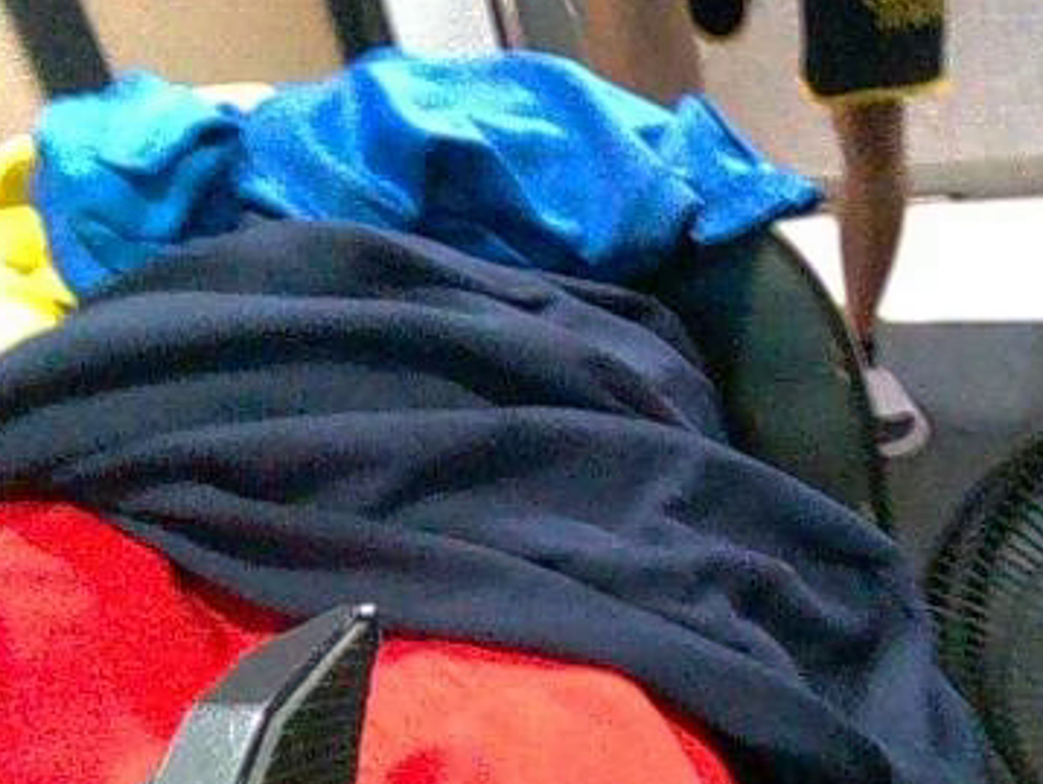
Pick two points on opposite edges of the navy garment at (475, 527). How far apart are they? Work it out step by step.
True size ≈ 31.8 cm
Edge pixels: (66, 321), (980, 781)
Size in the image = √((980 − 66)² + (781 − 321)²) = 1023 px
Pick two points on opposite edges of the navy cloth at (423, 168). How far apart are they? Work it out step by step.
True size ≈ 30.7 cm
Edge pixels: (32, 181), (760, 157)
Size in the image = √((760 − 32)² + (181 − 157)²) = 728 px
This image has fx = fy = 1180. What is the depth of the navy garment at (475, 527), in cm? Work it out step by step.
Depth = focal length × true size ÷ size in the image = 1180 × 31.8 ÷ 1023 = 36.7 cm
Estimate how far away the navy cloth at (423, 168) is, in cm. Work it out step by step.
Depth = focal length × true size ÷ size in the image = 1180 × 30.7 ÷ 728 = 49.8 cm
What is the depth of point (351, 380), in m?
0.363
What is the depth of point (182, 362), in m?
0.370
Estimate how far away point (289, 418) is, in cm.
35.0
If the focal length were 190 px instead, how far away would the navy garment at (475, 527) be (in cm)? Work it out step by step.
Depth = focal length × true size ÷ size in the image = 190 × 31.8 ÷ 1023 = 5.9 cm
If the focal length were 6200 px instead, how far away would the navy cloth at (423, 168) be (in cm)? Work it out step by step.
Depth = focal length × true size ÷ size in the image = 6200 × 30.7 ÷ 728 = 261.5 cm
